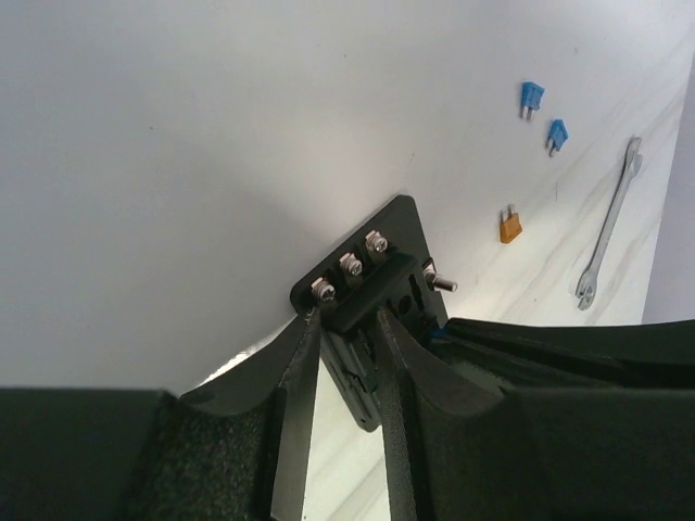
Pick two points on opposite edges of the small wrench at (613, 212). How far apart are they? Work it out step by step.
Real size ≈ 17.3 cm
Edges: (579, 308), (640, 138)
Apparent size = sqrt((640 - 579)^2 + (308 - 138)^2) = 181 px
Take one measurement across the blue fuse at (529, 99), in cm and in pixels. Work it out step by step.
Real size ≈ 1.7 cm
Edges: (525, 114), (534, 83)
Apparent size = sqrt((534 - 525)^2 + (114 - 83)^2) = 32 px
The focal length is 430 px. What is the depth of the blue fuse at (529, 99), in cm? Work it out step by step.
Distance = focal length * real size / apparent size = 430 * 1.7 / 32 = 22.8 cm
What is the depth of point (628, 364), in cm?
12.4
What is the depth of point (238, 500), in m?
0.059
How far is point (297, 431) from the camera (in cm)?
9.4
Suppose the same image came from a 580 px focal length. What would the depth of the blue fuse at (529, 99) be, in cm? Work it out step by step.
Distance = focal length * real size / apparent size = 580 * 1.7 / 32 = 30.8 cm
